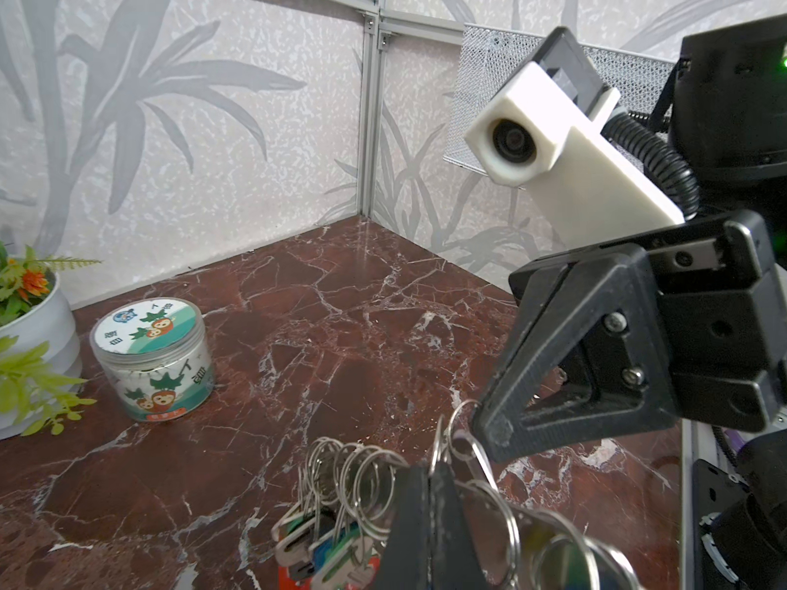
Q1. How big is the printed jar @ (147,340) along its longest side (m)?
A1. 0.114 m

